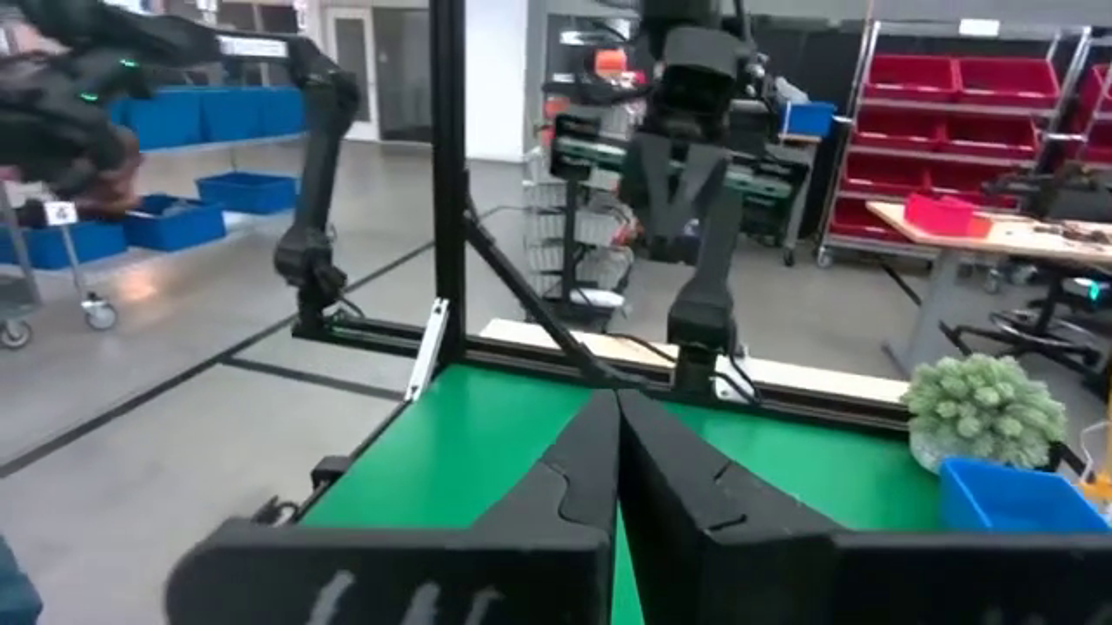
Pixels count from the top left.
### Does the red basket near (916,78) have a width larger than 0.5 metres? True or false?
false

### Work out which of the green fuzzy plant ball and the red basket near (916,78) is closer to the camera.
green fuzzy plant ball

